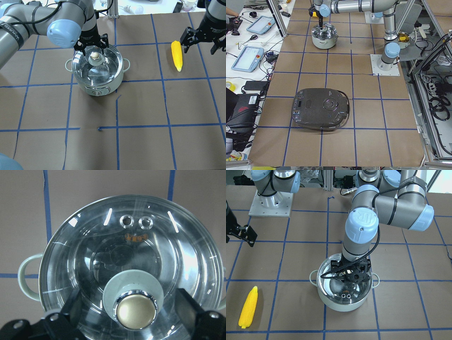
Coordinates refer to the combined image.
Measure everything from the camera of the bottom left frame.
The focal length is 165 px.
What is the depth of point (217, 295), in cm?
21.8
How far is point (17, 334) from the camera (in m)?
0.09
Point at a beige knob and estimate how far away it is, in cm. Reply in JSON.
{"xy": [136, 311], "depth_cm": 15.5}
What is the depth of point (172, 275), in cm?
27.9
